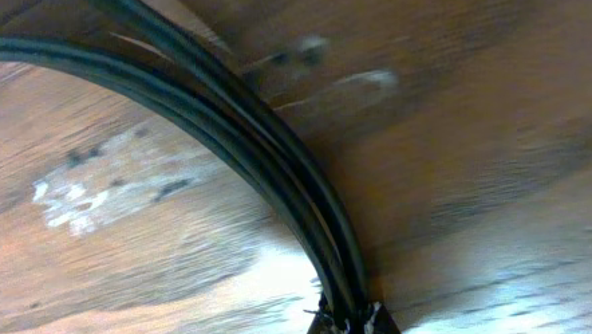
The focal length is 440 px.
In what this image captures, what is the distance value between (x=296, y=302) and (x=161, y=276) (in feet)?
0.105

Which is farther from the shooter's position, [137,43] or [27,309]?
[27,309]

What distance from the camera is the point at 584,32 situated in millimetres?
62

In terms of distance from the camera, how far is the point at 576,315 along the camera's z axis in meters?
0.080

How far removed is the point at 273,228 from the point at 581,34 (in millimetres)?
64

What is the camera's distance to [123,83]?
8.1 cm

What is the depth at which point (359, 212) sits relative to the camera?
0.272 ft

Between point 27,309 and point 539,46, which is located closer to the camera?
point 539,46

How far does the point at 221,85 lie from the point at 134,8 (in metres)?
0.019

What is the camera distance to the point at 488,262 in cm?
8.0

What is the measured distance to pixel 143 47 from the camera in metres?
0.080

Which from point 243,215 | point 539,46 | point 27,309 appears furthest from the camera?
point 27,309

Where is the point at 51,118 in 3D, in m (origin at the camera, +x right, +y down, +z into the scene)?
(-0.048, -0.009, 0.092)

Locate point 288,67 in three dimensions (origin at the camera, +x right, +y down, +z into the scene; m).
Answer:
(-0.001, -0.017, 0.075)

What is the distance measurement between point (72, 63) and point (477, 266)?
0.276 feet

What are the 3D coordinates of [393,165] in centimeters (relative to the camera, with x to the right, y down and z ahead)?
(1.8, 0.0, 7.8)

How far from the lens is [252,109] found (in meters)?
0.077

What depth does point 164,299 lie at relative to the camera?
10.5 centimetres

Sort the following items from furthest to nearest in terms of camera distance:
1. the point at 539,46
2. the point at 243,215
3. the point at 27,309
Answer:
1. the point at 27,309
2. the point at 243,215
3. the point at 539,46

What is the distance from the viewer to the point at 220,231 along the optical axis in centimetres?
9.3

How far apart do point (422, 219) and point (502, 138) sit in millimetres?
21

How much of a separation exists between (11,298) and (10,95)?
0.057 m
